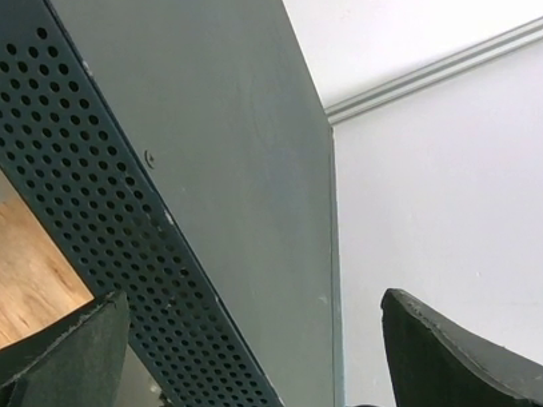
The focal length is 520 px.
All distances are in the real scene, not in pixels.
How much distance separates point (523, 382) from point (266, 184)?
7.71 inches

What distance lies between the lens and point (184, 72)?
0.667 ft

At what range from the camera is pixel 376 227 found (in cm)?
98.1

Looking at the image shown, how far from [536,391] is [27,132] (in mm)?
138

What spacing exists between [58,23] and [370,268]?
88.9 centimetres

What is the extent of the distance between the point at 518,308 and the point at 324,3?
0.603 meters

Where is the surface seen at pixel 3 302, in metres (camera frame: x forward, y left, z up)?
(0.451, 0.241, -0.088)

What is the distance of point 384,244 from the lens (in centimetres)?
97.0

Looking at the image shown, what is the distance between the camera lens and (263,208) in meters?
0.250

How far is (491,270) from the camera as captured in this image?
894 mm

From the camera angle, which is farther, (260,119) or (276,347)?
(260,119)

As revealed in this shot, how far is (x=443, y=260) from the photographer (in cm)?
92.5

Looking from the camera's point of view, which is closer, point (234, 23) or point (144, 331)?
point (144, 331)

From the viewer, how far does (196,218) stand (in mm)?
173

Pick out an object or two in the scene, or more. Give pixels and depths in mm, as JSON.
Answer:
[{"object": "perforated side wall", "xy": [150, 274], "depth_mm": 168}]

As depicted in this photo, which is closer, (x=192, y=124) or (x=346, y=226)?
(x=192, y=124)

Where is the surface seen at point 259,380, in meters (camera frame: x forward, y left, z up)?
(0.188, 0.005, -0.065)

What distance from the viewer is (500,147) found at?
92.5cm
